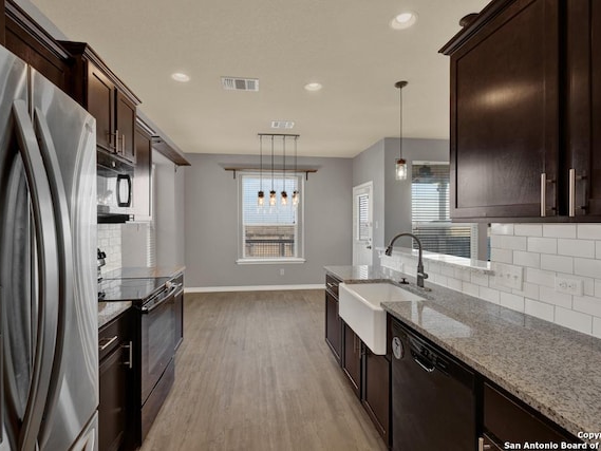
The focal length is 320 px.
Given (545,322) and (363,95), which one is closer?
(545,322)

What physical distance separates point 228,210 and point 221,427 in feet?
15.3

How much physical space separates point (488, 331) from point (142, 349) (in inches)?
78.4

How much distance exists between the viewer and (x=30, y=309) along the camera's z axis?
77cm

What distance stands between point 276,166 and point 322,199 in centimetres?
119

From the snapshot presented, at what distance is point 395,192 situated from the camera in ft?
17.2

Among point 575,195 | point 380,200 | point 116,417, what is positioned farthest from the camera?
point 380,200

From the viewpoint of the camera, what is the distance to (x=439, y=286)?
246 cm

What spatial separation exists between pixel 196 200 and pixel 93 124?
5.39 metres

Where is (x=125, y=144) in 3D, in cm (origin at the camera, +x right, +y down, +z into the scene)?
(-131, -61, 242)

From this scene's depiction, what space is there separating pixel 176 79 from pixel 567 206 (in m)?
3.20

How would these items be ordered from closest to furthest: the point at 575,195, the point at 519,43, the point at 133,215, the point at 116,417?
the point at 575,195 < the point at 519,43 < the point at 116,417 < the point at 133,215

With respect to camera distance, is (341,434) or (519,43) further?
(341,434)

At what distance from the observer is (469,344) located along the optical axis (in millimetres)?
1260

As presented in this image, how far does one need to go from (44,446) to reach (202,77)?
2966 mm

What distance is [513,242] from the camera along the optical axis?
5.98 feet

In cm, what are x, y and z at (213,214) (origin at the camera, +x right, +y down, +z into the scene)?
(-174, -21, 646)

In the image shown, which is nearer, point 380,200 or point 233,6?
point 233,6

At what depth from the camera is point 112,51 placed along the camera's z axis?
8.44 ft

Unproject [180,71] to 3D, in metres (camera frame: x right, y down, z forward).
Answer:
(-1.09, -1.40, 2.92)

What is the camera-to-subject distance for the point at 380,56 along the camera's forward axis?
2618mm

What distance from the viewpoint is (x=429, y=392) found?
1420 mm

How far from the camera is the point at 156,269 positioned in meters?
3.33
